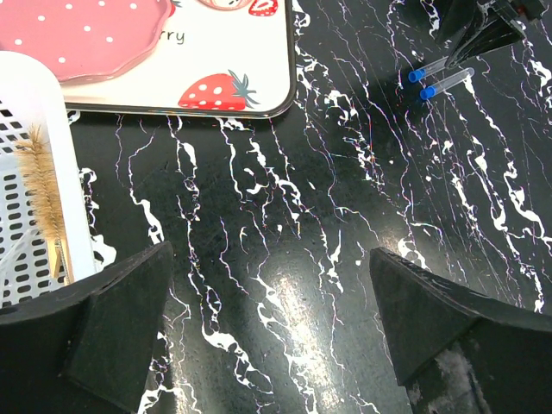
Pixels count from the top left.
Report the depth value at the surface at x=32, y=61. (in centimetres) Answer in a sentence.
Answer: In this image, the depth of the surface at x=32, y=61 is roughly 23.5 centimetres.
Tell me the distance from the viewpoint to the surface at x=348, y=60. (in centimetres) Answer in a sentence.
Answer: The camera is separated from the surface at x=348, y=60 by 41.5 centimetres.
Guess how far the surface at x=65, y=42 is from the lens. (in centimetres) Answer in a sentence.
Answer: Along the camera's viewing axis, the surface at x=65, y=42 is 34.2 centimetres out.
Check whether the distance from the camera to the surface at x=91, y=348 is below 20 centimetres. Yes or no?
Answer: Yes.
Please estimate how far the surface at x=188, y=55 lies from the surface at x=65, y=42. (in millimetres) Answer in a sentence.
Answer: The surface at x=188, y=55 and the surface at x=65, y=42 are 123 millimetres apart.
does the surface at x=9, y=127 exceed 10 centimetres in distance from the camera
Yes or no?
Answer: Yes.
